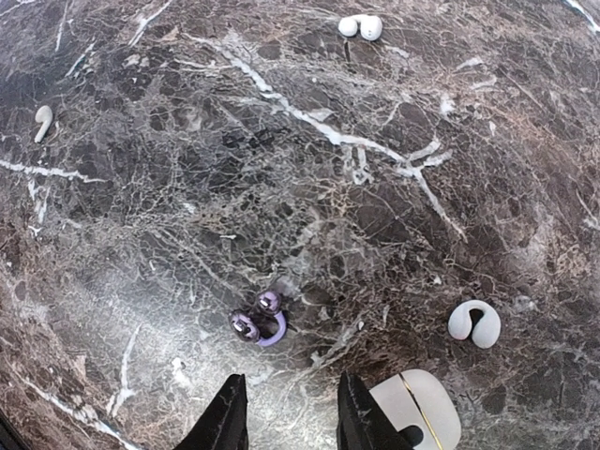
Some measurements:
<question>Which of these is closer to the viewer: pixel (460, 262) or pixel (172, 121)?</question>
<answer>Pixel (460, 262) is closest.</answer>
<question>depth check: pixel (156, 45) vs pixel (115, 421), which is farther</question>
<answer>Farther: pixel (156, 45)</answer>
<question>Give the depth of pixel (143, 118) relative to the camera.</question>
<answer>Roughly 7.5 in.</answer>
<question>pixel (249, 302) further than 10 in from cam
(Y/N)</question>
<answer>N</answer>
